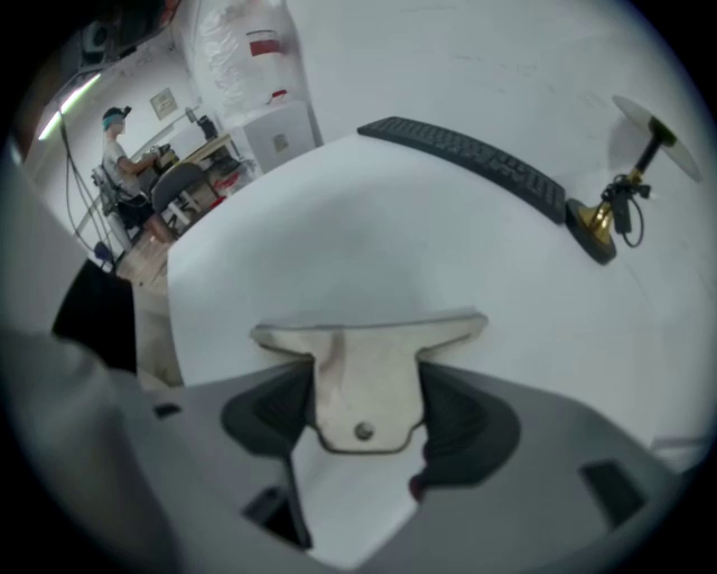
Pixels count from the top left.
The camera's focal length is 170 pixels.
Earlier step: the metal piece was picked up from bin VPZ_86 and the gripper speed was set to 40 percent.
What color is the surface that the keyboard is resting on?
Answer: White
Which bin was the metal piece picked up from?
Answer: The metal piece was picked up from bin VPZ_86.
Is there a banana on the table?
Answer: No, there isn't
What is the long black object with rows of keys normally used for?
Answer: Typing on a computer
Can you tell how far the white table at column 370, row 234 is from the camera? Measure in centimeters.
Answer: 16.9
